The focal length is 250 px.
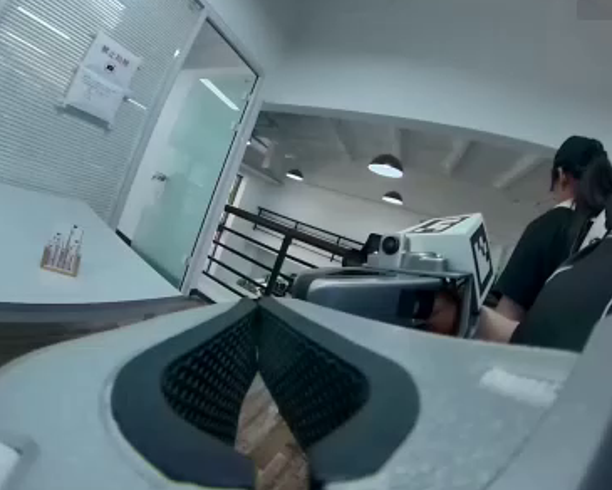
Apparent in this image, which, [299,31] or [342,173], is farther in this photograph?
[342,173]

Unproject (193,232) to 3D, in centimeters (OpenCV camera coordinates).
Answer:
(-109.5, -9.0, 234.9)

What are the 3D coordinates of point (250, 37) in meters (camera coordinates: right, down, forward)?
(-0.460, -1.886, 1.775)

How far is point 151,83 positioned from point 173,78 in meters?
0.186

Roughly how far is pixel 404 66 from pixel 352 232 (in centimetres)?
435.7

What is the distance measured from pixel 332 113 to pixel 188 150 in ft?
5.090

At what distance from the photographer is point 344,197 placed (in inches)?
239.35

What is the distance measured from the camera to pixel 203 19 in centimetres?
128.5

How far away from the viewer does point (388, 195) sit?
5.810 meters

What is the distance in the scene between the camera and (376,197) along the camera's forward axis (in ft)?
19.410

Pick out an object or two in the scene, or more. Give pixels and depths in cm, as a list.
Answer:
- card stand [61, 252]: 50.3 cm

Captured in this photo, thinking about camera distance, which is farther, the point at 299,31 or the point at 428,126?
the point at 299,31

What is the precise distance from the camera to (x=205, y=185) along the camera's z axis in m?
2.308

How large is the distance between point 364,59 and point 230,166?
170.9 centimetres

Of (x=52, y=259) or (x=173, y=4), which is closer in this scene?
(x=52, y=259)

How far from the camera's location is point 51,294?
423 millimetres

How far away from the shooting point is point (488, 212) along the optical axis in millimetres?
5179

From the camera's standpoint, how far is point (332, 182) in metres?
6.121
